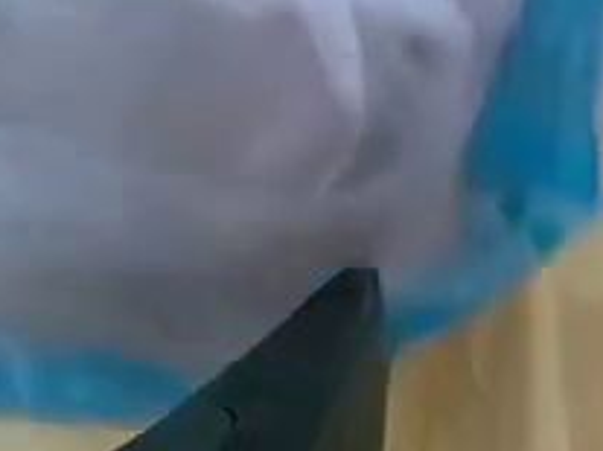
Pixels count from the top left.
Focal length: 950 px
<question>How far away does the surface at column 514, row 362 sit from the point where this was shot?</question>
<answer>I'd say 12.8in.</answer>
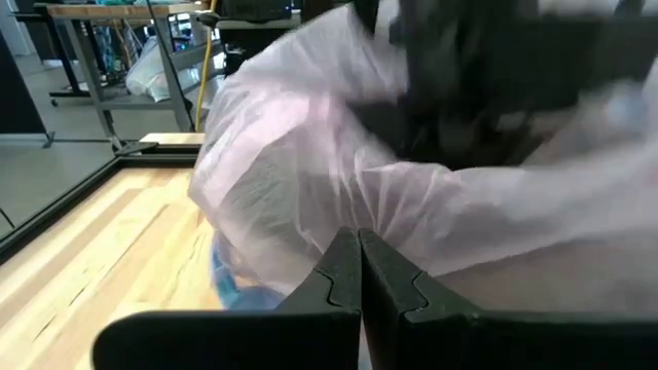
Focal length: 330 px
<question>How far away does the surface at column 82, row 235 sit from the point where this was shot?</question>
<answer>I'd say 18.3in.</answer>
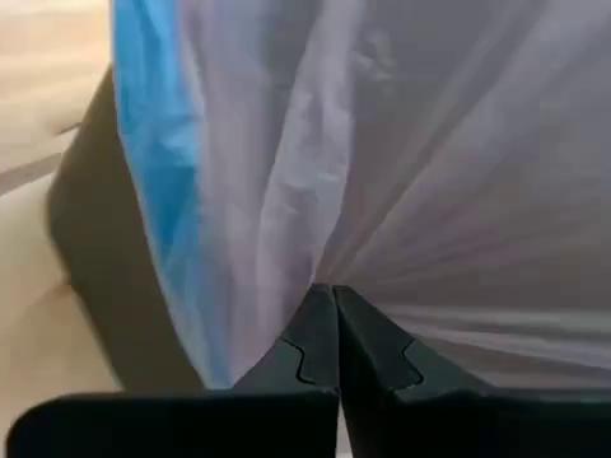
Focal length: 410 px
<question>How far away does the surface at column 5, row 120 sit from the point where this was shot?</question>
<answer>I'd say 8.4in.</answer>
